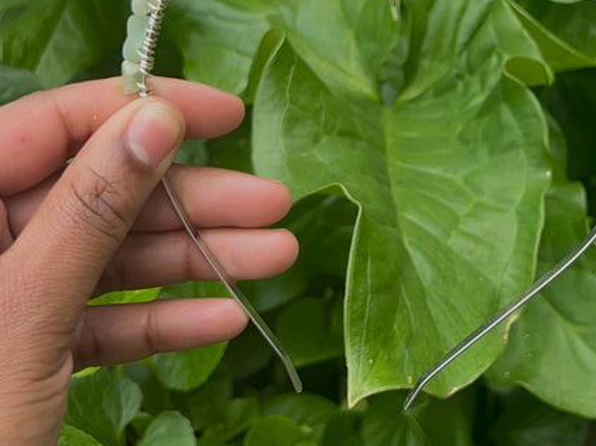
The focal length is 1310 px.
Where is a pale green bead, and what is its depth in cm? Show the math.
Pixel: (134, 37)
Endpoints: (130, 61), (140, 16)
Size in the image = sqrt((140 - 130)^2 + (61 - 16)^2) = 46 px
Physical size: about 1.3 cm
Depth = focal length * physical size / size in the image = 1310 * 1.3 / 46 = 37.0 cm
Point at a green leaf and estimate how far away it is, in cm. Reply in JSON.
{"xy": [406, 160], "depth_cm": 38.8}
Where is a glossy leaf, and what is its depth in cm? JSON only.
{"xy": [582, 330], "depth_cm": 38.6}
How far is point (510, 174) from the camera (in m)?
0.373
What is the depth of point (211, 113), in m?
0.378
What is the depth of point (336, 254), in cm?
42.4
